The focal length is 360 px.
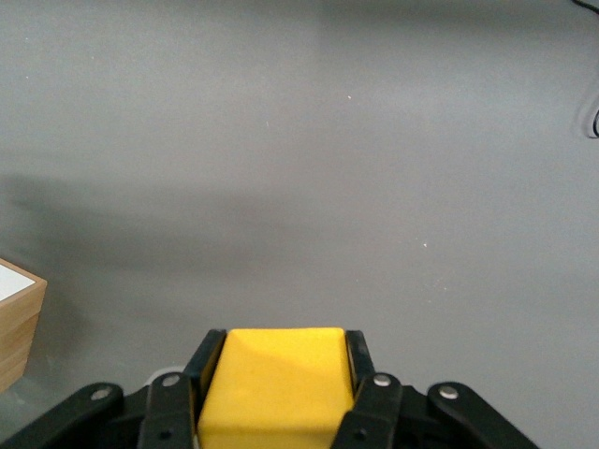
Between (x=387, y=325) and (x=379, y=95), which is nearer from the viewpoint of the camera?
(x=379, y=95)

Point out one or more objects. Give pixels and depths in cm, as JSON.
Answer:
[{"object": "wooden box", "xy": [19, 317], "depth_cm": 67.4}, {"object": "block", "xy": [277, 383], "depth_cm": 11.9}]

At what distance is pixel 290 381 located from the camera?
121mm

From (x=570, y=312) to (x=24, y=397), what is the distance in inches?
43.52

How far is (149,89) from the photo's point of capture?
0.554m

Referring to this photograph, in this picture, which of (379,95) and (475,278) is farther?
(475,278)

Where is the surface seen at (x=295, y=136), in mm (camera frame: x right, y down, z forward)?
(-10, -136, 550)

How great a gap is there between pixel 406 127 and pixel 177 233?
412mm

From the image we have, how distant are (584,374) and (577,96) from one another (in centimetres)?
46.3

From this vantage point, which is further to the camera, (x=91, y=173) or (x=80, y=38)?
(x=91, y=173)

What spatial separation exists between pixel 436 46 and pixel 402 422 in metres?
0.515

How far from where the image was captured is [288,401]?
0.113m

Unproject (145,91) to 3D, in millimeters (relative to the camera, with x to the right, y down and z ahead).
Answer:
(-242, -208, 556)

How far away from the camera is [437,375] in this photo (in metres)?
0.651

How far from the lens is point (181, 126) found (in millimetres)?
567

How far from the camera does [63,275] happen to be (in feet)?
2.246

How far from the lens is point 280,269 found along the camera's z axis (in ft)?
2.047

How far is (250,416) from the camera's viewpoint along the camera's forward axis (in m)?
0.108
